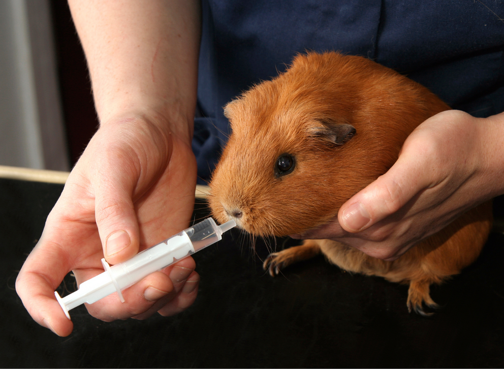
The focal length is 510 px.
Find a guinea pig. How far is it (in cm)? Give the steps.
Pixel: (331, 165)
Opposite edges: (240, 96), (464, 266)
Span in the image = sqrt((464 - 240)**2 + (266 - 96)**2) = 281 px
True span ~ 18.5 cm
Distance from the camera = focal length * true span / span in the image = 510 * 18.5 / 281 = 33.6 cm
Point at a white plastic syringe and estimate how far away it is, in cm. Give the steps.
Pixel: (145, 263)
Opposite edges: (62, 305), (233, 220)
Span in the image = sqrt((233 - 62)**2 + (305 - 220)**2) = 191 px
True span ~ 11.8 cm
Distance from the camera = focal length * true span / span in the image = 510 * 11.8 / 191 = 31.5 cm
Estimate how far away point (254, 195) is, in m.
0.327
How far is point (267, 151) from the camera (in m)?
0.329
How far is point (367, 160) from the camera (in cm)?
32.9
